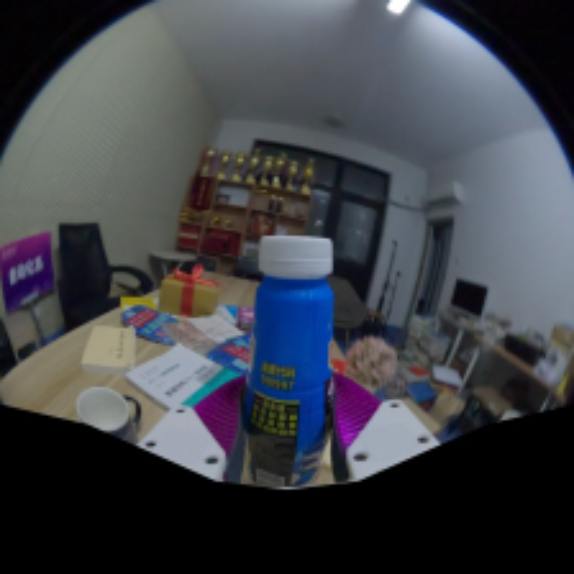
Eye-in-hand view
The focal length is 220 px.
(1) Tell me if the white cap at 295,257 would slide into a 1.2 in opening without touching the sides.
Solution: yes
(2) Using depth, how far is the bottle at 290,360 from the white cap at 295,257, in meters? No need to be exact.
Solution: It comes to 0.04 m.
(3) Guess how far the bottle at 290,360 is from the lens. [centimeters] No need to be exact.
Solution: Around 9 cm.
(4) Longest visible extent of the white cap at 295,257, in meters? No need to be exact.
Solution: I'd say 0.03 m.
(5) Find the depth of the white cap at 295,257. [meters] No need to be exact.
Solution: Depth: 0.08 m.
